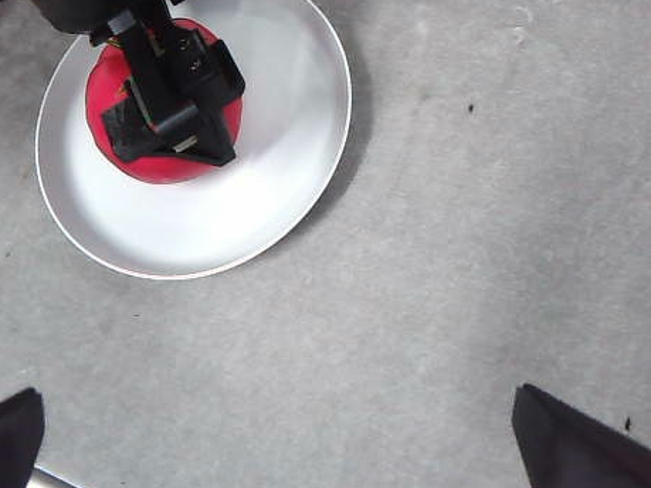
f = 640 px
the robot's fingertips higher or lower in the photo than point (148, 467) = higher
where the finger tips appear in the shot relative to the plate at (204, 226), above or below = below
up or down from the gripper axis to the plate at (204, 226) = down
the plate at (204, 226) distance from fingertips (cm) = 23.3
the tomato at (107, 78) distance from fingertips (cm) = 24.0
